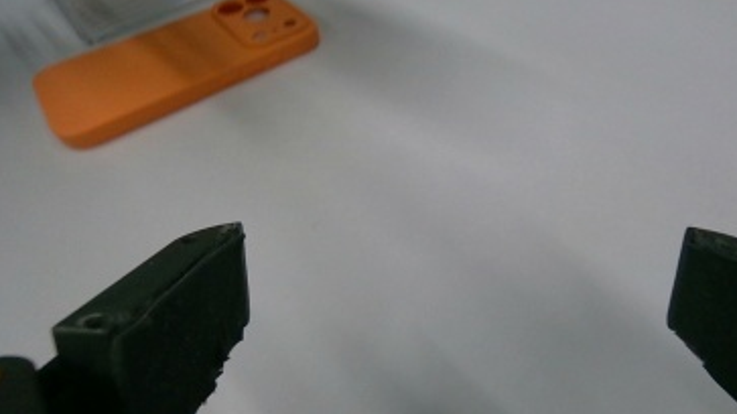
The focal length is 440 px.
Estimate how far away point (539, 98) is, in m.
0.239
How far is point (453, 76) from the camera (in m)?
0.255
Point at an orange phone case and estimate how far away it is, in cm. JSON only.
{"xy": [116, 88], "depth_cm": 24.1}
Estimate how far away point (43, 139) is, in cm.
23.7
